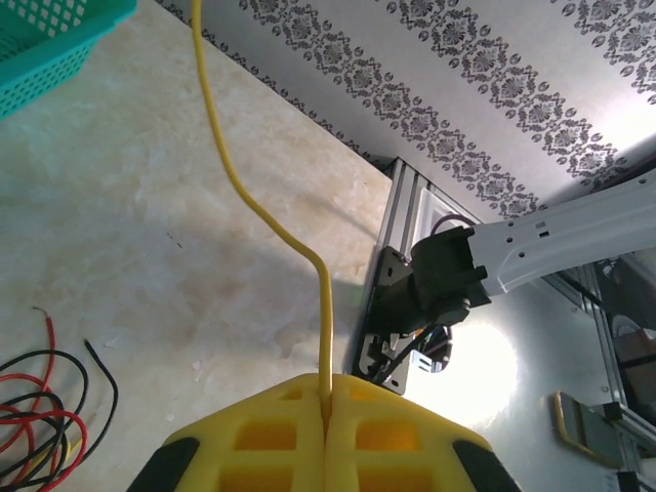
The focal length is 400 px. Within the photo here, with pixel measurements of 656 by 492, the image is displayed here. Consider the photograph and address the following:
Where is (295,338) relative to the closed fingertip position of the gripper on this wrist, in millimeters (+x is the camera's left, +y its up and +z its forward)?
(28, -60, 333)

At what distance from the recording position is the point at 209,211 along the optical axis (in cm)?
44.4

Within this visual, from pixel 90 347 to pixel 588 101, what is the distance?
0.685m

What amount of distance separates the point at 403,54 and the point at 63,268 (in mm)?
522

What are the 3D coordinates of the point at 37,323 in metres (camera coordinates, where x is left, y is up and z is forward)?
(0.219, -0.057, 0.308)

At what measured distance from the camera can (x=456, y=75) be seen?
59.3 centimetres

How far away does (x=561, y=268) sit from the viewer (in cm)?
37.5

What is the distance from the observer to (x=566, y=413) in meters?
0.614

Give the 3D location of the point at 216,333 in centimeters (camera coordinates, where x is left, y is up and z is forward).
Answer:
(9.9, -8.0, 38.2)

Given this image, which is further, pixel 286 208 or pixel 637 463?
pixel 637 463

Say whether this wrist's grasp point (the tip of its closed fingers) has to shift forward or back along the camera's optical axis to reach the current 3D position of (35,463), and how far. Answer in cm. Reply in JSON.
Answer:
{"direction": "forward", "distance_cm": 17.2}

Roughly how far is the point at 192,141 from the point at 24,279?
23.6 cm

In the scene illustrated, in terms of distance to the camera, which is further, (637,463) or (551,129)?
(637,463)

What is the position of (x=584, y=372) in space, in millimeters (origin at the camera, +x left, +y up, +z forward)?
(-474, -221, 717)

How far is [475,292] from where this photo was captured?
1.292ft

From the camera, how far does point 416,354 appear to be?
516 millimetres

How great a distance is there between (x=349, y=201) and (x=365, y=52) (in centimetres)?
23.1

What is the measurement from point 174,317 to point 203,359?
0.046m

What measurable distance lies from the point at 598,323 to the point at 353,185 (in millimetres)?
638

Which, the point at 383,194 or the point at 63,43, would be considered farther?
the point at 383,194

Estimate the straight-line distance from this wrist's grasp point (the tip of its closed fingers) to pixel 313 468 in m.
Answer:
0.036

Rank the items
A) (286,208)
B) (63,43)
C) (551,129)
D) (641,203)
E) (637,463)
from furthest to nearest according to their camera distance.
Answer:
(637,463) → (551,129) → (286,208) → (641,203) → (63,43)

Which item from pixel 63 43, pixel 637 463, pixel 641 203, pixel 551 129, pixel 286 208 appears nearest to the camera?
pixel 63 43

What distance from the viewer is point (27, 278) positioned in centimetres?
31.8

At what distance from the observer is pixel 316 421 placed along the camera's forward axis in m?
0.069

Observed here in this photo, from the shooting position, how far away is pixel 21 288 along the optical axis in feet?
1.025

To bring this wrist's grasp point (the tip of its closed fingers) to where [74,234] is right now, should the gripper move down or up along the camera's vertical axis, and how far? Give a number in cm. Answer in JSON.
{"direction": "up", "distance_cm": 4.8}
